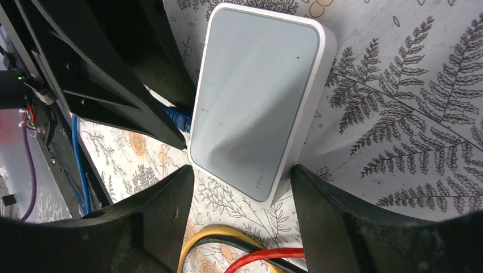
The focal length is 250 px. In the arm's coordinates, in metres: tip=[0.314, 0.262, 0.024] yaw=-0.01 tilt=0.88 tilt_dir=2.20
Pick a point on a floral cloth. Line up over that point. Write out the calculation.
Floral cloth: at (393, 147)
Spot straight below the gripper: (242, 169)
Error right in the image ≈ 0.076 m
Error up in the image ≈ 0.019 m
Image right, in the arm's axes = (cos(yaw), sin(yaw)) = (cos(-0.01), sin(-0.01)) = (1.000, -0.010)
Image up, in the arm's axes = (-sin(yaw), cos(yaw)) = (0.010, 1.000)
Move = error right × image right + error up × image up = 0.076 × (1.000, -0.010) + 0.019 × (0.010, 1.000) = (0.076, 0.018) m
Target = tip + move = (0.314, 0.262) + (0.076, 0.018) = (0.390, 0.280) m
Length of the move = √(0.076² + 0.018²) = 0.078 m
Lined up before moving (within 0.02 m)? 0.078 ≥ 0.02, so no
